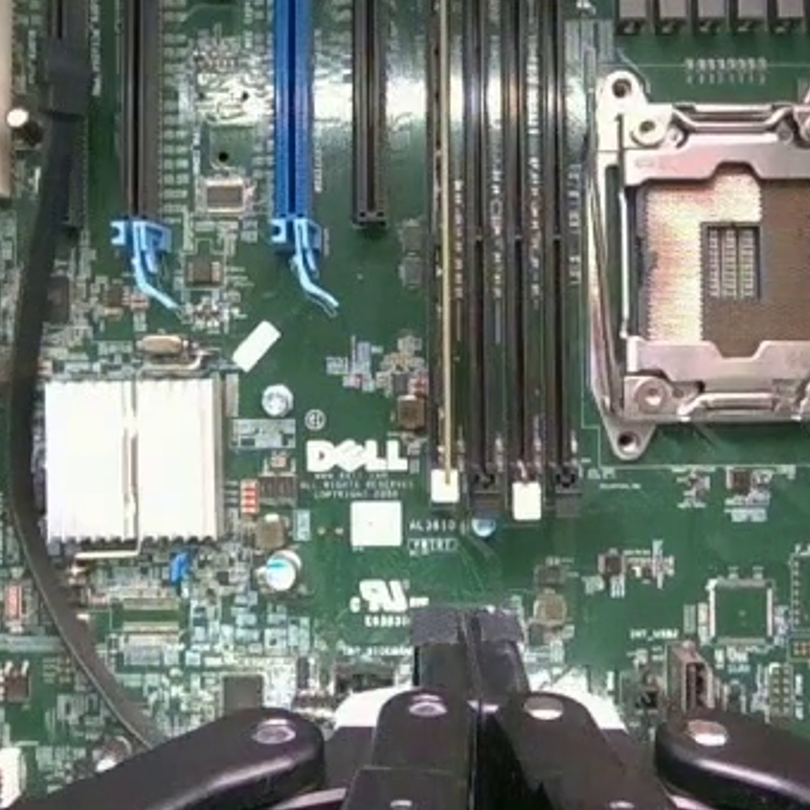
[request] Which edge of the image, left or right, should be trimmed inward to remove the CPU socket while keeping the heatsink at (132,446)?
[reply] Right
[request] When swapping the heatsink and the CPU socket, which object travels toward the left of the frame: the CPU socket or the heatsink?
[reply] The CPU socket
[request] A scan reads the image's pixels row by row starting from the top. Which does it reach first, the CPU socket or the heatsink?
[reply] The CPU socket
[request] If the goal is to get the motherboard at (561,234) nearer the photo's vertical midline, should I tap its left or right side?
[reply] Right
